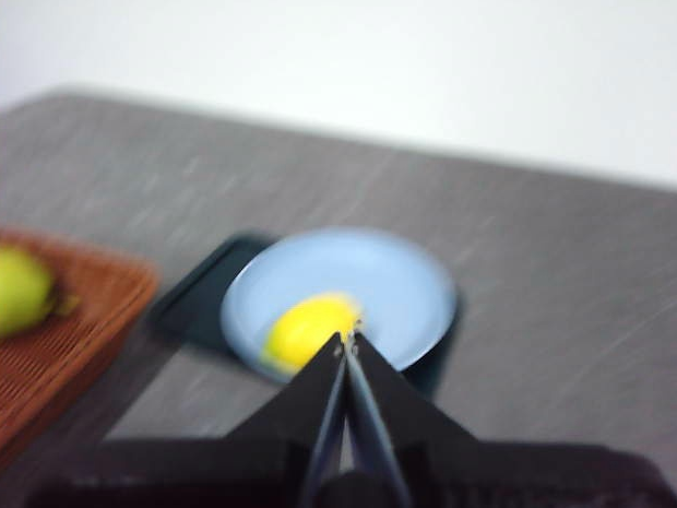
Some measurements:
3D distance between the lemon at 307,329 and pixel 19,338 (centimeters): 25.2
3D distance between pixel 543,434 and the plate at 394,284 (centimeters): 18.6
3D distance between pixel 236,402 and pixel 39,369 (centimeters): 16.1
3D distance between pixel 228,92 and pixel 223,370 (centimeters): 59.4
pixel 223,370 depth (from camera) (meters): 0.416
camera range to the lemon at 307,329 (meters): 0.378
